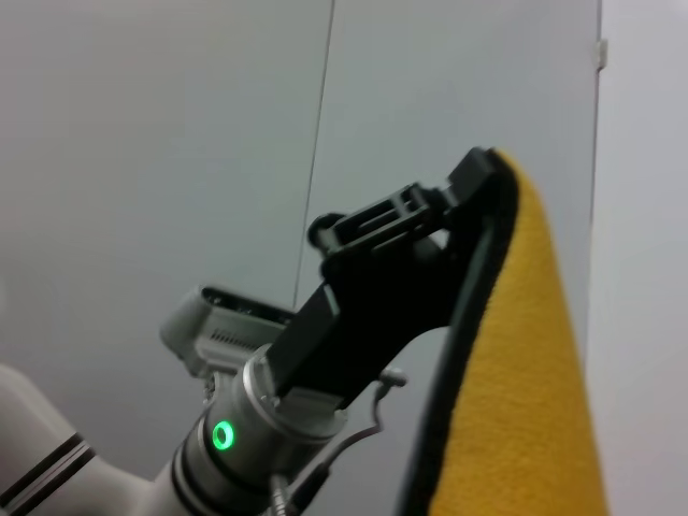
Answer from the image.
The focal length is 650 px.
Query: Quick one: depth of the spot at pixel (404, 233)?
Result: 288 millimetres.
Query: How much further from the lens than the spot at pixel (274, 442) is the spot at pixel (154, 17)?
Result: 417 millimetres.
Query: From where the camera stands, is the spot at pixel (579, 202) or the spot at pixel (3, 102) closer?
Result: The spot at pixel (3, 102).
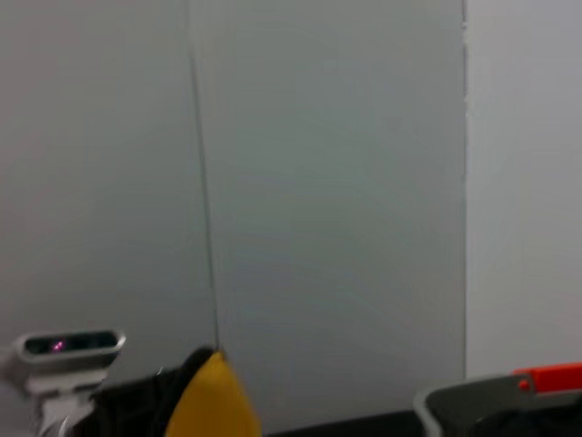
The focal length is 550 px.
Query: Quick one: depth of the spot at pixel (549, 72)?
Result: 671 millimetres.
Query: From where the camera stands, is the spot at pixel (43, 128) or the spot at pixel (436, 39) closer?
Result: The spot at pixel (43, 128).
